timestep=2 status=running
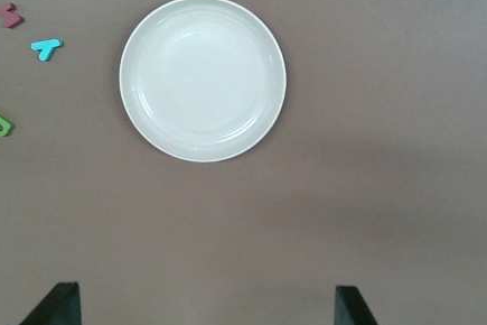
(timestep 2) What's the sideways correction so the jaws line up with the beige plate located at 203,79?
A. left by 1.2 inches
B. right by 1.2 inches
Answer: A.
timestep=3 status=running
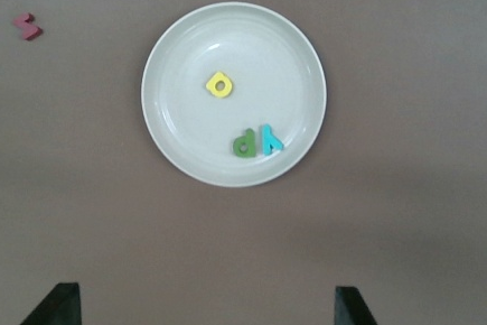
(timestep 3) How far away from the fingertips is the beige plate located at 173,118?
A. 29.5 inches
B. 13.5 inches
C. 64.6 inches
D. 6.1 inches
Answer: B.
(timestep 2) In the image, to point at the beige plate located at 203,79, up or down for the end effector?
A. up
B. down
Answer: A.
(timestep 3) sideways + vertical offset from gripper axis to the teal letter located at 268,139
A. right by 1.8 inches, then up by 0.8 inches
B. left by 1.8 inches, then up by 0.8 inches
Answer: A.
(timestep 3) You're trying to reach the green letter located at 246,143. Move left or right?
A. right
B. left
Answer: A.
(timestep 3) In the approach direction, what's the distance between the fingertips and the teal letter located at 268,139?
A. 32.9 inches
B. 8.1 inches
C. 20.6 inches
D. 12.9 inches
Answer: D.
